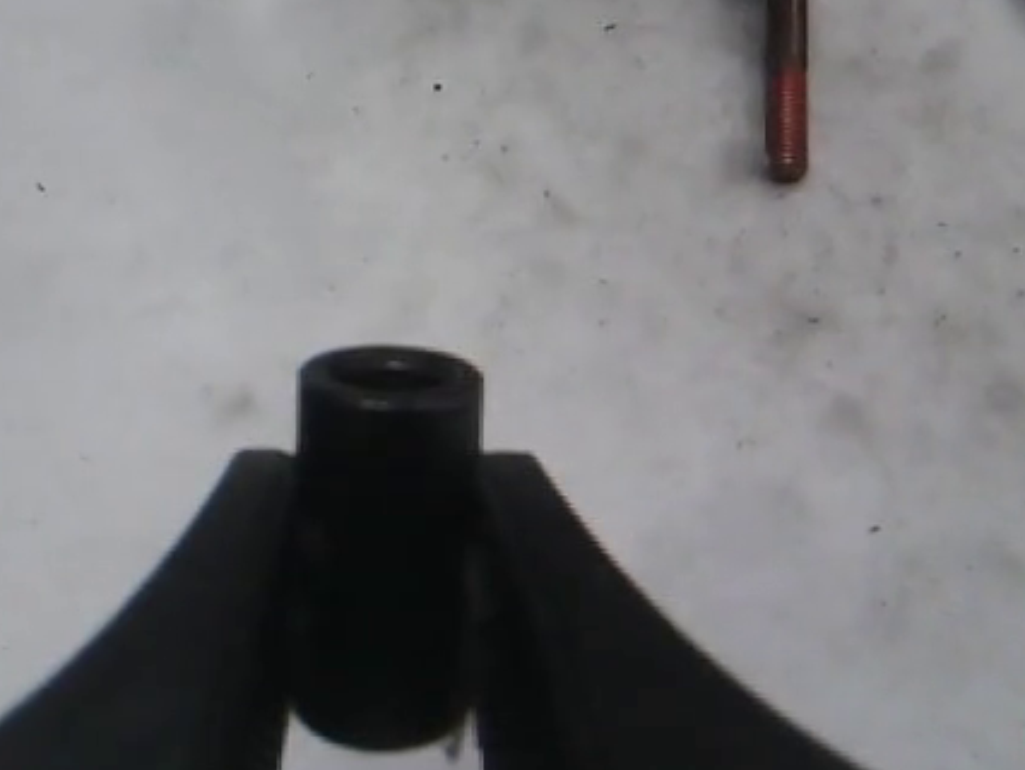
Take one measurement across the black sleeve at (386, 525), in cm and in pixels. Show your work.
Physical size ≈ 3.7 cm
Edge pixels: (379, 751), (393, 347)
Apparent size = sqrt((393 - 379)^2 + (751 - 347)^2) = 404 px
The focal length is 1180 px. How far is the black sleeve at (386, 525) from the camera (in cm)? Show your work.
Depth = focal length * physical size / apparent size = 1180 * 3.7 / 404 = 10.8 cm
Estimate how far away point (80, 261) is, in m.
0.256
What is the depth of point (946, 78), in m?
0.309
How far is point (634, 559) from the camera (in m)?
0.244
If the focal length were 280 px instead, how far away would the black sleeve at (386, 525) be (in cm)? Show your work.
Depth = focal length * physical size / apparent size = 280 * 3.7 / 404 = 2.6 cm
